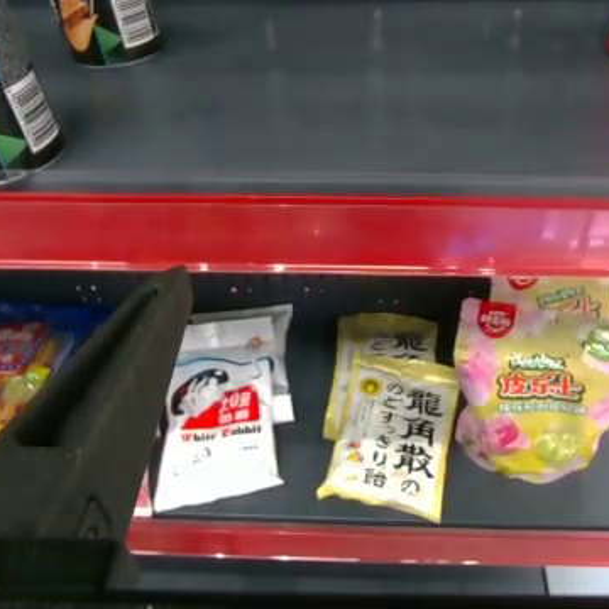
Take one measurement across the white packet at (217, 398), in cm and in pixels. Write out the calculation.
Physical size ~ 22.4 cm
Edges: (216, 319), (219, 500)
Apparent size = sqrt((219 - 216)**2 + (500 - 319)**2) = 181 px
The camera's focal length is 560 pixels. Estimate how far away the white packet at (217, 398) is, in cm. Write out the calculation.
Depth = focal length * physical size / apparent size = 560 * 22.4 / 181 = 69.3 cm
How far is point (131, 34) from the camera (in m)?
0.389
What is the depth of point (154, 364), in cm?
10.6
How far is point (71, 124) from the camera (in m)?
0.338
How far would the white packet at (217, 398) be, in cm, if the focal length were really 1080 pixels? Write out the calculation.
Depth = focal length * physical size / apparent size = 1080 * 22.4 / 181 = 133.7 cm
